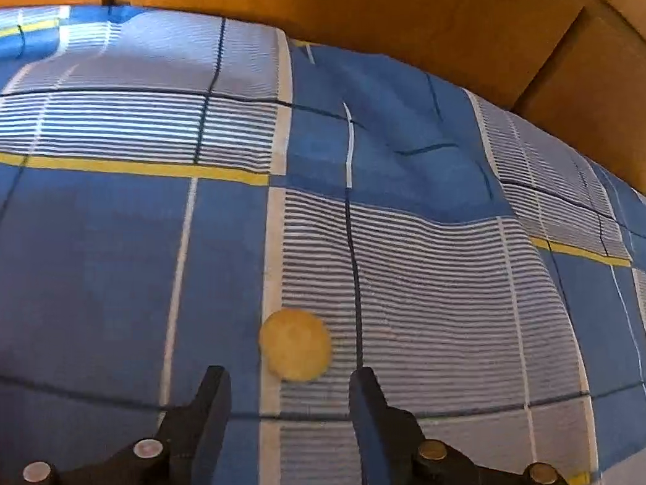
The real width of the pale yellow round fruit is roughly 0.027 m.
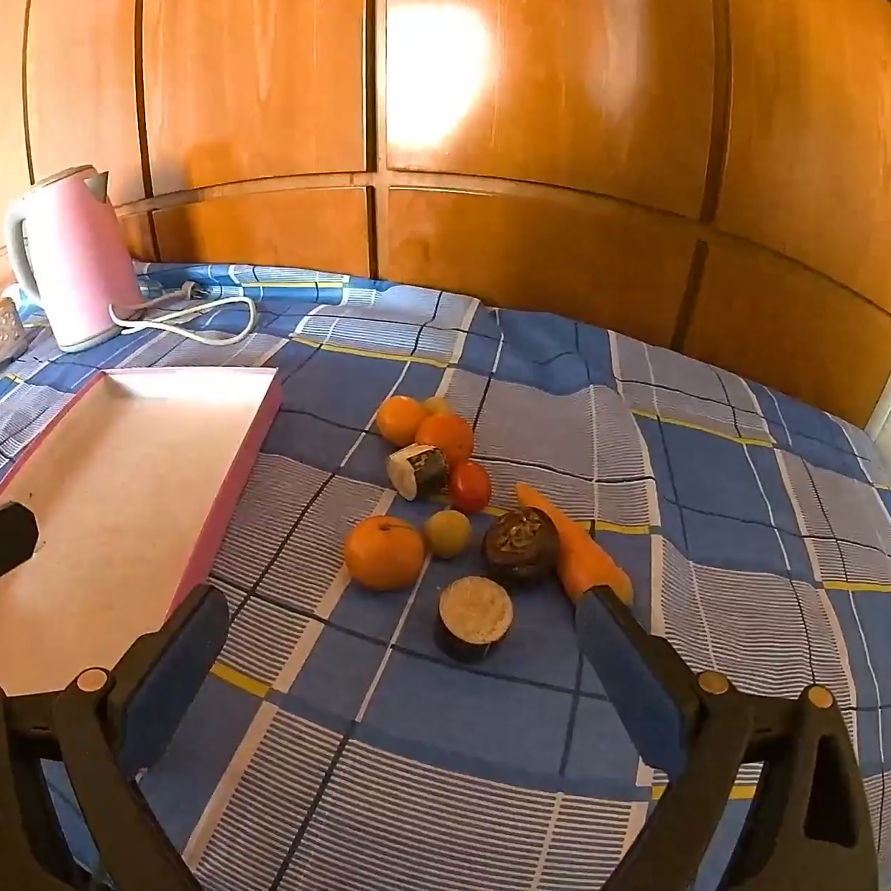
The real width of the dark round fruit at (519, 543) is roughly 0.041 m.
